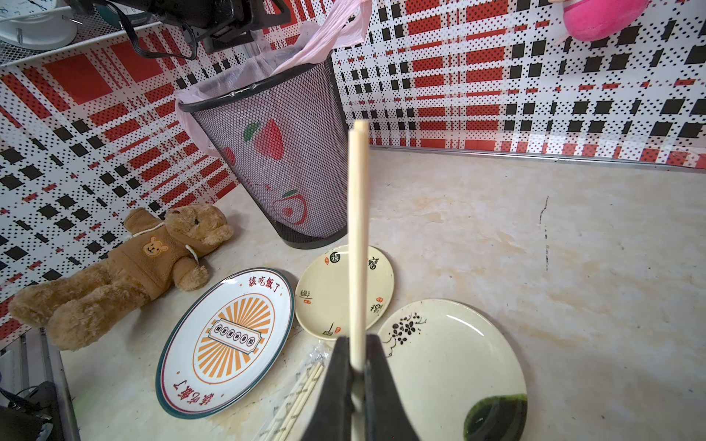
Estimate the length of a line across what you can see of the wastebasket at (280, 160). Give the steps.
Physical span ≈ 27.3 cm
Edge pixels: (255, 82), (308, 248)
Apparent span = √((308 − 255)² + (248 − 82)²) = 174 px
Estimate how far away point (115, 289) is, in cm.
40.5
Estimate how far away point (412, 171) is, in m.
0.577
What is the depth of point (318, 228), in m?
0.444
